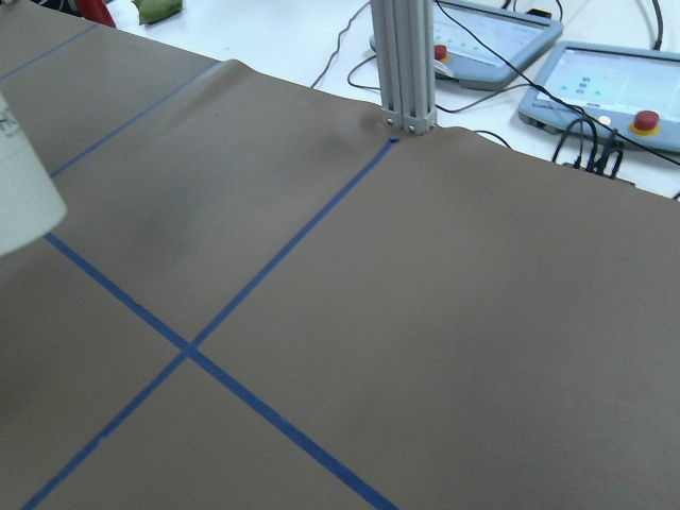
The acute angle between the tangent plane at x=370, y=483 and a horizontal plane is 0°.
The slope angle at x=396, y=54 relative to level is 89°.
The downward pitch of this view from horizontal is 49°.
